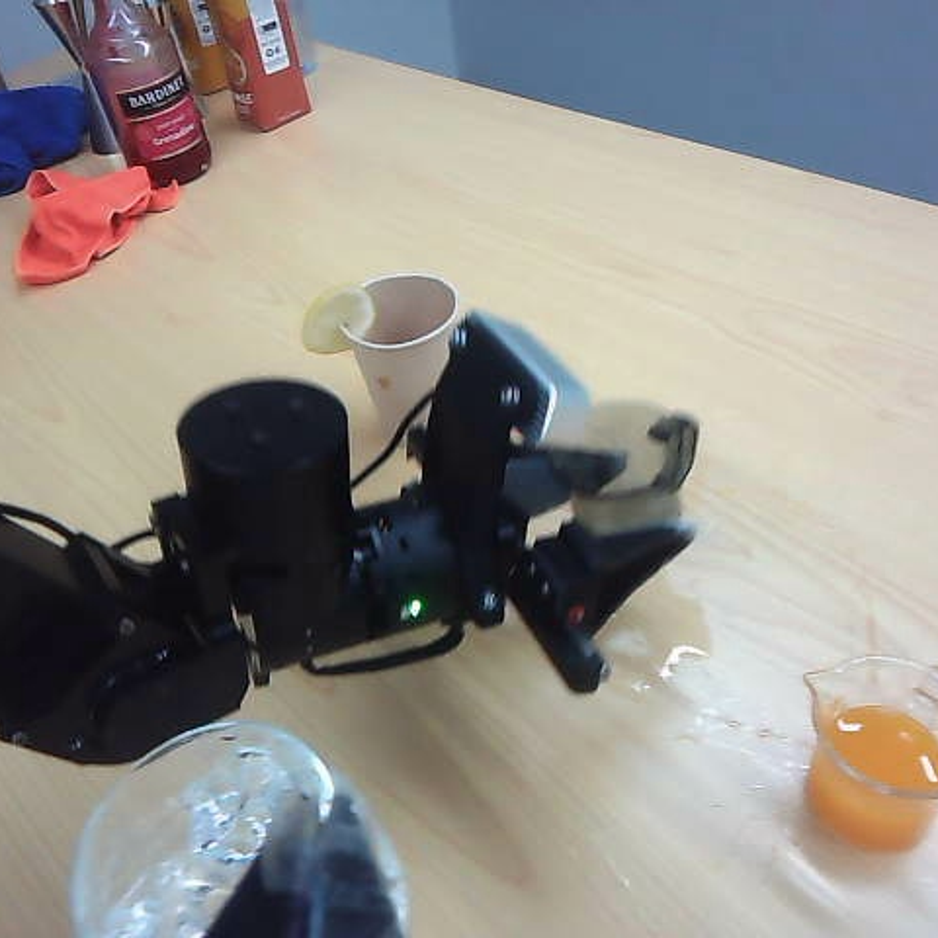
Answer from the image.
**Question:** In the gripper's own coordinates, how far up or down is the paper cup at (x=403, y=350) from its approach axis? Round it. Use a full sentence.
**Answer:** In the tool frame, the vertical correction needed to align with the paper cup at (x=403, y=350) is 0.13 m down.

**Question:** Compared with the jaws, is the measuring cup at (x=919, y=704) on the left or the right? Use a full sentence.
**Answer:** In the photo, the measuring cup at (x=919, y=704) is found to the right of the gripper.

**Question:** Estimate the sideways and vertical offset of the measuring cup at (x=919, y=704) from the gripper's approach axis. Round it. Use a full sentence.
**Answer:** To center the measuring cup at (x=919, y=704) on the tool axis, the gripper moves 0.21 m to the right and 0.19 m down.

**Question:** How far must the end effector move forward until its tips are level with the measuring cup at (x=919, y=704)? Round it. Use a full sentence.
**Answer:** To be level with the measuring cup at (x=919, y=704), the gripper must still advance 0.20 m.

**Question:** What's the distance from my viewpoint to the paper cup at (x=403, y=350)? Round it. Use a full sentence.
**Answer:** The paper cup at (x=403, y=350) sits 0.51 m from the camera.

